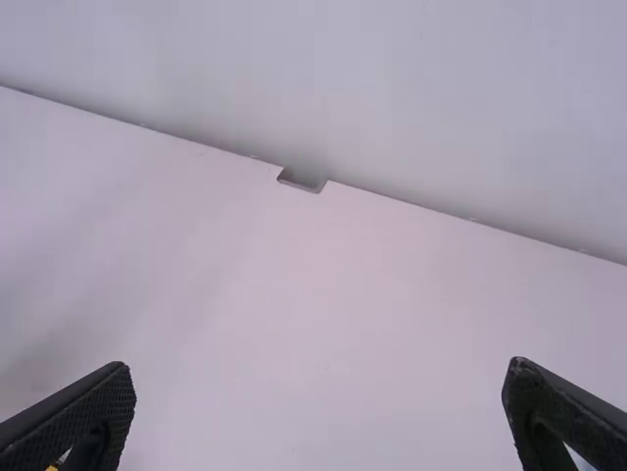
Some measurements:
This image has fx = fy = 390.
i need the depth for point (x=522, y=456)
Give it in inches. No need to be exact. 3 inches
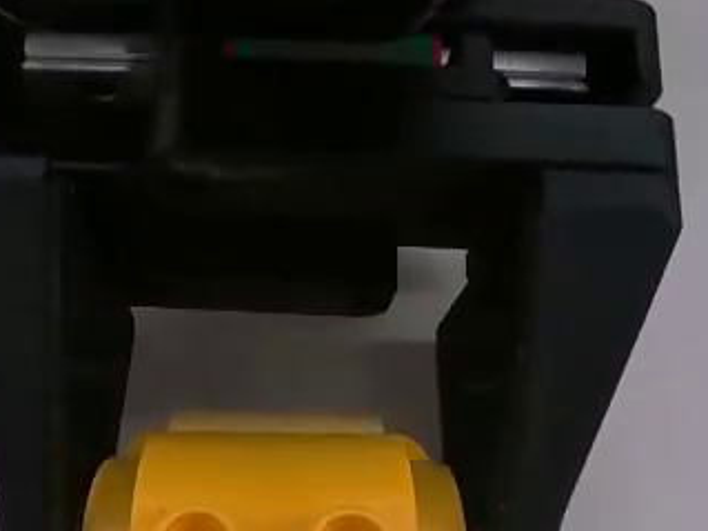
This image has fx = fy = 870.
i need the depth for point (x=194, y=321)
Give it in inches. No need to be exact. 7 inches
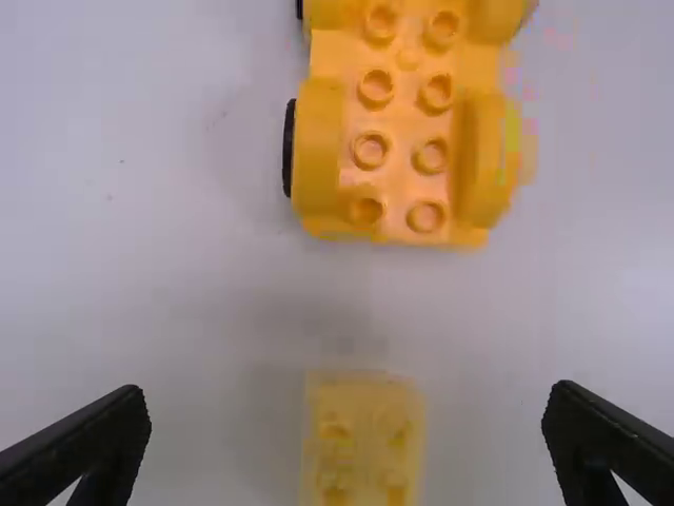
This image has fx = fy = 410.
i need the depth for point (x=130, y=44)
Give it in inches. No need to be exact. 5 inches
